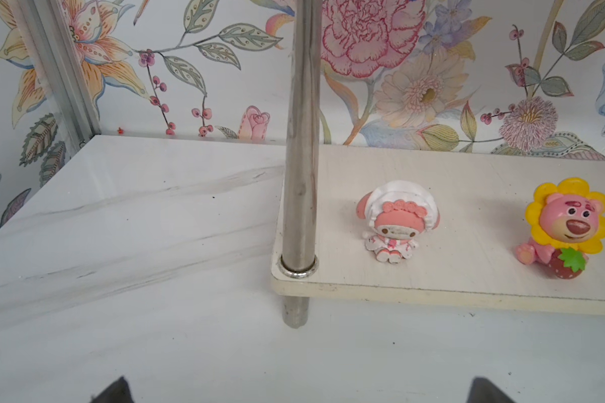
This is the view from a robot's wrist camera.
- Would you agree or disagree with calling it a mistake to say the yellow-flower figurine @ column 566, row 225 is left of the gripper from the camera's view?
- agree
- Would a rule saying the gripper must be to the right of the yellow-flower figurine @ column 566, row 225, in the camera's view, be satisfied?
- no
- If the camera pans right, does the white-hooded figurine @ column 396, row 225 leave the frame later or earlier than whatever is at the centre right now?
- later
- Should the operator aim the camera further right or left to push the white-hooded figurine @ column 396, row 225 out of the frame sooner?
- left
